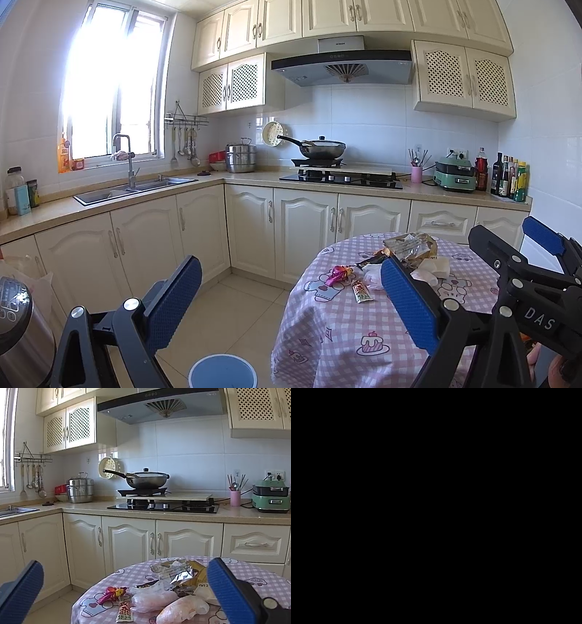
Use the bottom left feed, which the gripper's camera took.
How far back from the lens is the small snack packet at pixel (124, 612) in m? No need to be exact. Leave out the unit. 0.4
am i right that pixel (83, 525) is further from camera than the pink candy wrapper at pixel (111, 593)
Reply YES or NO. YES
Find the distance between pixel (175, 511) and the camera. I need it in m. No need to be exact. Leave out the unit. 1.2
